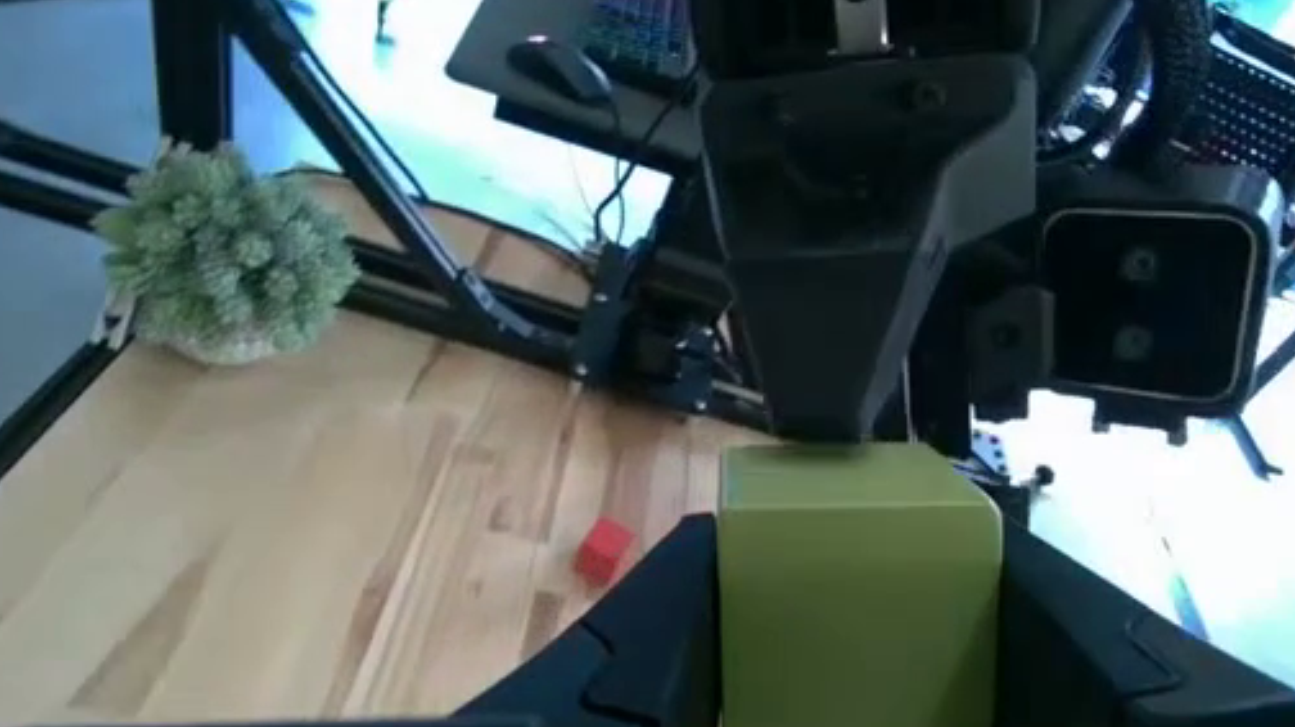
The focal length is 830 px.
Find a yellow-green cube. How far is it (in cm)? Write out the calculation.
Pixel: (862, 594)
Endpoints: (720, 607), (998, 607)
Span in the image = 998 - 720 = 278 px
True span ~ 2.9 cm
Distance = focal length * true span / span in the image = 830 * 2.9 / 278 = 8.7 cm
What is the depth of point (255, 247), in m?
0.53
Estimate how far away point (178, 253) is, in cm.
52.3
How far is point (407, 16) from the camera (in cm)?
260.6
